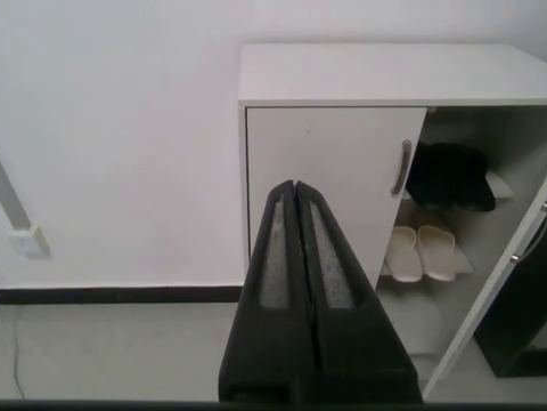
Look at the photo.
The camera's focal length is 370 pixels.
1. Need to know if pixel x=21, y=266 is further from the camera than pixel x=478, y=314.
Yes.
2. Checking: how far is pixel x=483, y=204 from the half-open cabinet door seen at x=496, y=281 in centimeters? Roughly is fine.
Around 18 centimetres.
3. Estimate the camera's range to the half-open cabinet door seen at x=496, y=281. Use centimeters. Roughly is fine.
Around 72 centimetres.
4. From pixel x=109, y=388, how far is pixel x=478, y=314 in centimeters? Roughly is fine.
Around 88 centimetres.
